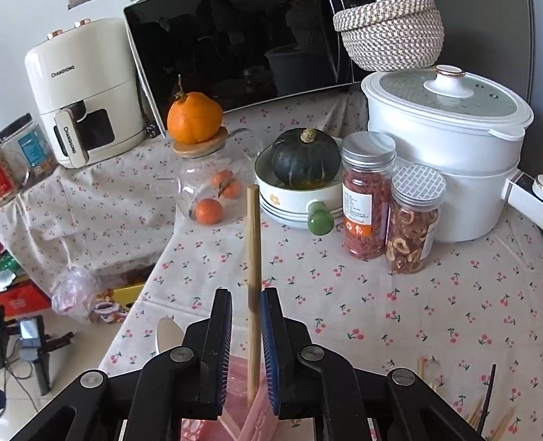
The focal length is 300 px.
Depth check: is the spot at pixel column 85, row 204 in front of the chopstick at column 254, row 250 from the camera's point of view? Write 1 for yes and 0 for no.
0
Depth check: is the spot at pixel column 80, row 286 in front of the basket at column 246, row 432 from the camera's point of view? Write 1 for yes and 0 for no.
0
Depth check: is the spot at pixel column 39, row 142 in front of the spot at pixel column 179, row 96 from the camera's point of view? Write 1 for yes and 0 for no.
0
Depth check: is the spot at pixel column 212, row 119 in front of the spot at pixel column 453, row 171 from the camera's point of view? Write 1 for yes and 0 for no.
0
